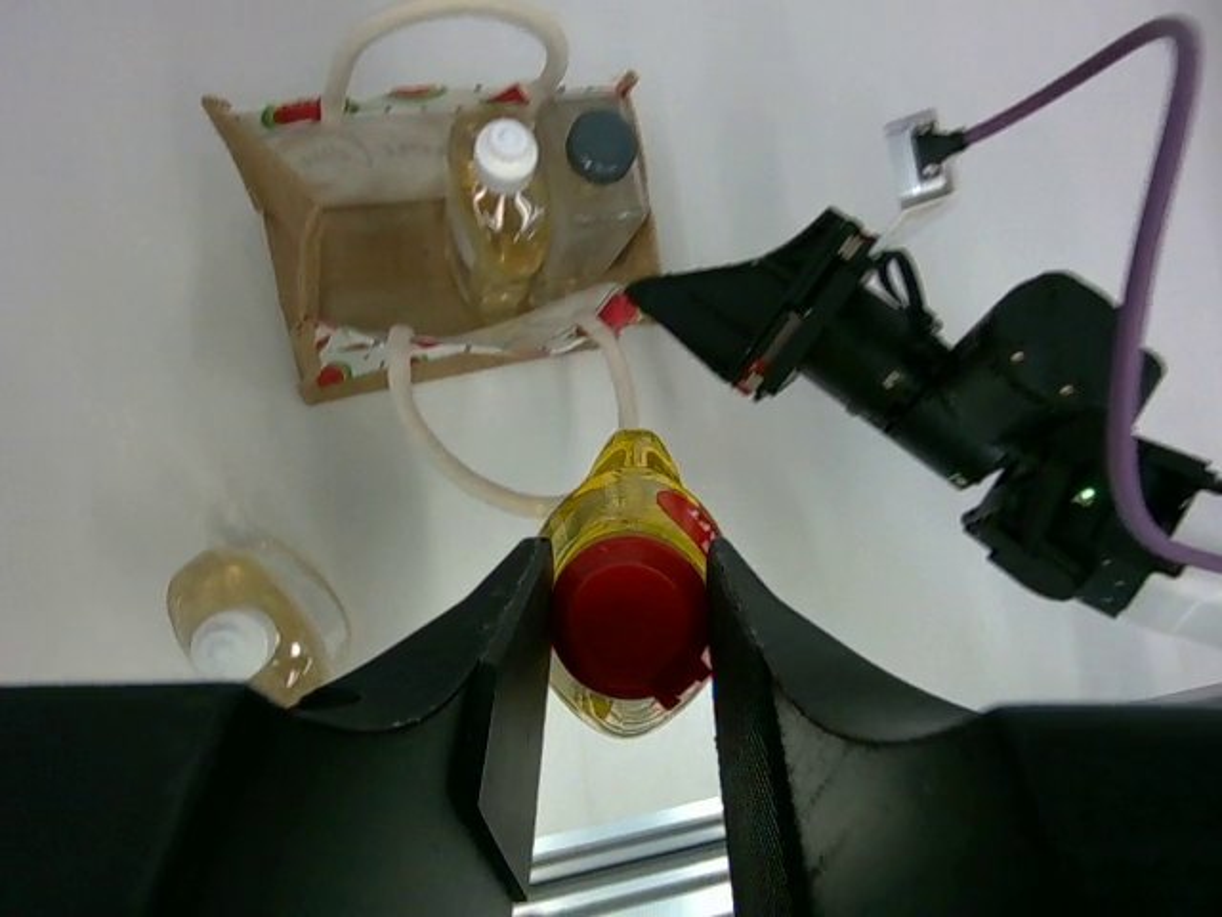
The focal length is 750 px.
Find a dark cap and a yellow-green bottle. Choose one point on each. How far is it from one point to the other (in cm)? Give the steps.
Dark cap: at (600, 148), depth ≈ 37.4 cm
Yellow-green bottle: at (631, 533), depth ≈ 13.4 cm
Difference across the image ≈ 17.0 cm
Depth difference = 37.4 - 13.4 = 24.0 cm
Straight-line distance = √(difference across the image² + depth difference²) = √(17.0² + 24.0²) = 29.4 cm
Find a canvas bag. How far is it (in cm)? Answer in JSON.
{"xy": [340, 172], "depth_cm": 43.7}
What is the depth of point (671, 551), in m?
0.13
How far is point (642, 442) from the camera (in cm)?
21.2
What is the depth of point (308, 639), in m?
0.35
